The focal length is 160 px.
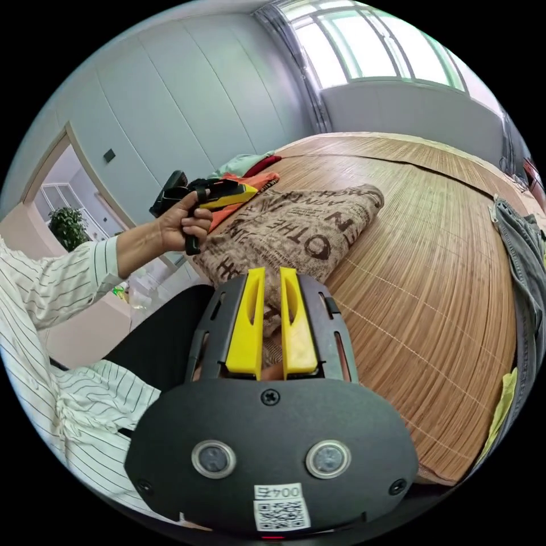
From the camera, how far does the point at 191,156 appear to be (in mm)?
1186

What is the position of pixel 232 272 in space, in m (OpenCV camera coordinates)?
(-0.069, -0.009, 0.249)

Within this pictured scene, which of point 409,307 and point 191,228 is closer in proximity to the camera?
point 409,307

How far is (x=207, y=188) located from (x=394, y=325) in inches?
14.13

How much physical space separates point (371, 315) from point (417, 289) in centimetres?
8.5

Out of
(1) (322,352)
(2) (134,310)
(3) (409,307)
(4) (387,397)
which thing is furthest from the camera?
(2) (134,310)

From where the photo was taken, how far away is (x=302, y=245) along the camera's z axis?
213 mm

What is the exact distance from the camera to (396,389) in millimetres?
117

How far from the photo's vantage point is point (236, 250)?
284 mm

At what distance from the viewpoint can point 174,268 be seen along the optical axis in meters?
1.68

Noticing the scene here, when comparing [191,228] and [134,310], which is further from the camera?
[134,310]

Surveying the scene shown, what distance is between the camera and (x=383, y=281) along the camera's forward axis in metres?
0.20

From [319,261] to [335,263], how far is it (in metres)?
0.03

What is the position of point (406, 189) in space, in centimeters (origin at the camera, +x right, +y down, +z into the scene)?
(35.8, -24.2, 30.0)

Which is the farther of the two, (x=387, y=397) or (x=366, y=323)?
(x=366, y=323)

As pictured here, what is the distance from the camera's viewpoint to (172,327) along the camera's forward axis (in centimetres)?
26.8

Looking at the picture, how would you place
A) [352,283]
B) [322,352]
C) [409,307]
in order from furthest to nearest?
1. [352,283]
2. [409,307]
3. [322,352]

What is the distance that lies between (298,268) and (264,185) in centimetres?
52.0

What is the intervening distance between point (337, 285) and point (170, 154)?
6.007 ft

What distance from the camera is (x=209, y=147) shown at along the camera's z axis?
122.1 centimetres

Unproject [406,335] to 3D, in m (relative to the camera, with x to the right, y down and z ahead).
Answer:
(0.161, 0.070, 0.148)

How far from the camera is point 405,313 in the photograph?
0.532 ft

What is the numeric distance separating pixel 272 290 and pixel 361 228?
0.566 ft
